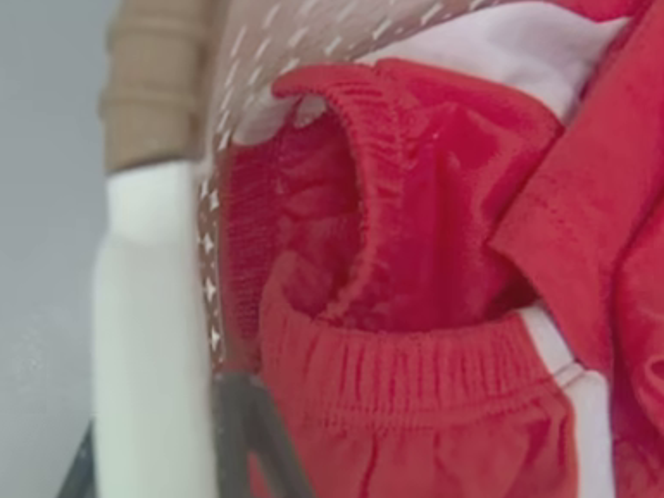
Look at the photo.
1. So is the surface at (490, 26) further from the camera than 500mm, would you say? Return a boolean.
False
2. What's the depth to the surface at (644, 149)? Use a full sentence.
The picture puts the surface at (644, 149) at a depth of 216mm.
3. Please tell me the depth of the surface at (570, 440) as seen from the camera. Use a full sentence.
Seen from the camera, the surface at (570, 440) lies at a depth of 194mm.
4. camera to the surface at (444, 357) distance pls
Use a full sentence.
From the viewpoint of this photo, the surface at (444, 357) is 185mm away.
5. What is the distance between the camera and the surface at (585, 409)? Use a full sentence.
Along the camera's viewing axis, the surface at (585, 409) is 197mm out.
6. depth of the surface at (85, 214)
Tell me briefly.
The surface at (85, 214) sits 310mm from the camera.
7. Judging from the image, how far is the surface at (444, 357) from the surface at (490, 26)? Use a full sentence.
The real-world distance between the surface at (444, 357) and the surface at (490, 26) is approximately 91mm.
